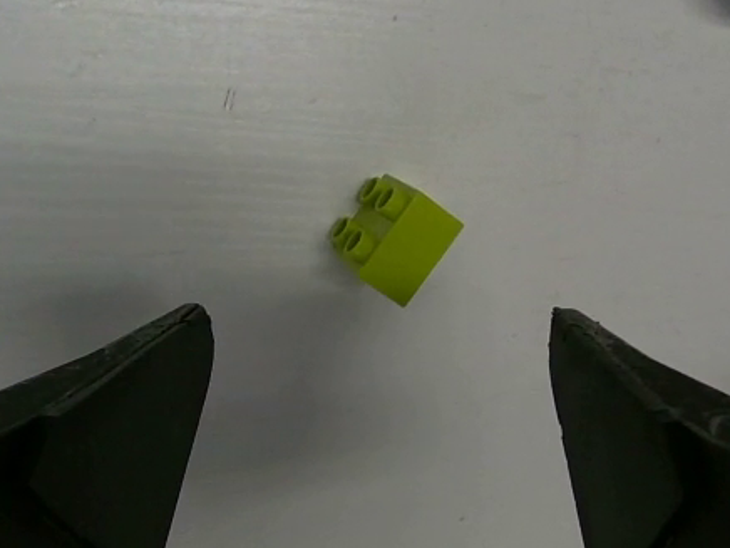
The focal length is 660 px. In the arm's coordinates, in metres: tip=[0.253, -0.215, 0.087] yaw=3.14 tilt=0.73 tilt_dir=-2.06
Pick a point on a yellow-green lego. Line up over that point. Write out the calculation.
Yellow-green lego: pixel (400, 233)
Spot straight below the gripper: (297, 245)
Gap right in the picture: about 0.024 m
Gap up in the picture: about 0.009 m
Picture right, in the arm's axes = (cos(yaw), sin(yaw)) = (cos(3.14), sin(3.14)) = (-1.000, 0.002)
Picture up, in the arm's axes = (-sin(yaw), cos(yaw)) = (-0.002, -1.000)
Move = gap right * picture right + gap up * picture up = 0.024 * (-1.000, 0.002) + 0.009 * (-0.002, -1.000) = (-0.024, -0.009) m
Goal = tip + move = (0.253, -0.215) + (-0.024, -0.009) = (0.229, -0.224) m
Distance to move = sqrt((-0.024)^2 + (-0.009)^2) = 0.026 m
Lined up before the move (within 0.02 m)? 0.026 >= 0.02, so no
